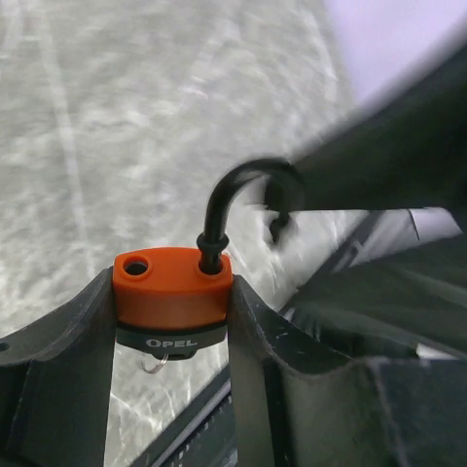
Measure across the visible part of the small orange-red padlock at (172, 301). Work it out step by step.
Real size ≈ 4.1 cm
Endpoints: (172, 247), (172, 360)
Size in the image = 360 - 247 = 113 px
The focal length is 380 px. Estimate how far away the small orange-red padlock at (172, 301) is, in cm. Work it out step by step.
Depth = focal length · real size / size in the image = 380 · 4.1 / 113 = 13.8 cm
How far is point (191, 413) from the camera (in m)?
0.431
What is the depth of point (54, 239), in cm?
33.5
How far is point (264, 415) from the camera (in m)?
0.075
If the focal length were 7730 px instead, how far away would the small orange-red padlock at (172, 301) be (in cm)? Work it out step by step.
Depth = focal length · real size / size in the image = 7730 · 4.1 / 113 = 280.5 cm
